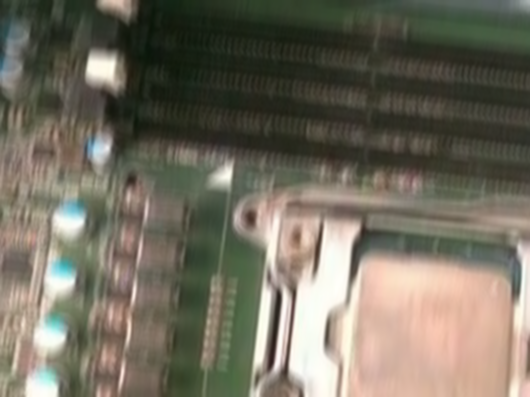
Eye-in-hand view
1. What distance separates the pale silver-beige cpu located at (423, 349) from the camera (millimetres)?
Depth: 191 mm.
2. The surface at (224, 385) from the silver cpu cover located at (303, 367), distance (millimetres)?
It's about 21 mm.
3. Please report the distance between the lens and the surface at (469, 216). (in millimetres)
Somewhere near 205 mm.
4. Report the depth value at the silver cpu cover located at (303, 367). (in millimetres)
Roughly 191 mm from the viewpoint.
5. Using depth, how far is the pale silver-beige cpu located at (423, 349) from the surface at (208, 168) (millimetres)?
Best guess: 71 mm.
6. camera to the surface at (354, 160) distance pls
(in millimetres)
205 mm from the camera.
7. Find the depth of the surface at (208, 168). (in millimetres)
207 mm or so.
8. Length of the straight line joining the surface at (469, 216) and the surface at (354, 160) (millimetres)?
About 33 mm, straight-line.
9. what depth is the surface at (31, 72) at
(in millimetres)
It's about 210 mm away.
